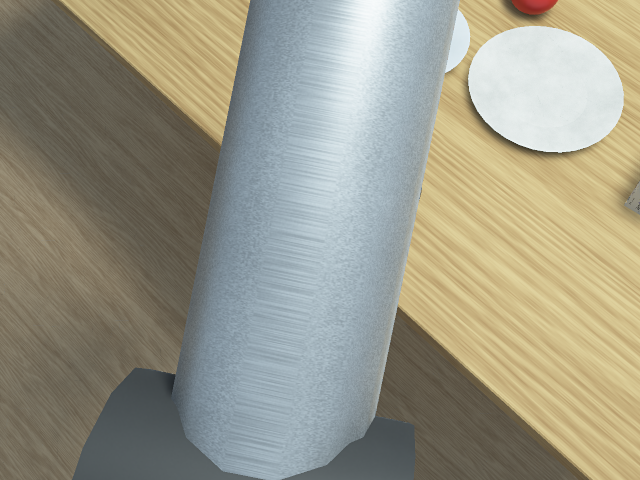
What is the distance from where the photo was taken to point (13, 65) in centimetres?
173.4

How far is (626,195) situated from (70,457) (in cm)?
111.0

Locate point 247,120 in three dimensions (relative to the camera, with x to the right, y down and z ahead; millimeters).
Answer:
(-26, -44, 249)

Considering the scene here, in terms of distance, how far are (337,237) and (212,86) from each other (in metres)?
0.760

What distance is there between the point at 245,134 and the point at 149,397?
10.7 centimetres

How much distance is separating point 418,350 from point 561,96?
666 millimetres

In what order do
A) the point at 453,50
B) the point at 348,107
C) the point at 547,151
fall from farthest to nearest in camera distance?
the point at 453,50 → the point at 547,151 → the point at 348,107

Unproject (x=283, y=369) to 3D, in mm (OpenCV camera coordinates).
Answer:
(-13, 45, 239)

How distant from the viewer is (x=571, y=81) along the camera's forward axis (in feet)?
3.136

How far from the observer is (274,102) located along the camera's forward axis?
24.3cm

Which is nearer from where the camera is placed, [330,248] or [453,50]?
[330,248]

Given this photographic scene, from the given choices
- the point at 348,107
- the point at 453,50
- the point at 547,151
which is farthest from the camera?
the point at 453,50

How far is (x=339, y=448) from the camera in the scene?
25.0 centimetres

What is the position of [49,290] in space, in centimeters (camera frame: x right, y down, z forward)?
(-58.9, 11.0, 148.4)

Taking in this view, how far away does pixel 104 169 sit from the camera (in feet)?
5.284

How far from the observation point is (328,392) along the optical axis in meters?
0.244

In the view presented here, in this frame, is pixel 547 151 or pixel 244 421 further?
pixel 547 151

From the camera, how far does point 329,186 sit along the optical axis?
0.780 ft

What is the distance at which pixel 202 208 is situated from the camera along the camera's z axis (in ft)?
5.150

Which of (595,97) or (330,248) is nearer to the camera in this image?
(330,248)

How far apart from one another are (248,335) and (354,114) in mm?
86

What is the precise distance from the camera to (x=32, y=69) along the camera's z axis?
173.0 cm

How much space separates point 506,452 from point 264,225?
125.1cm
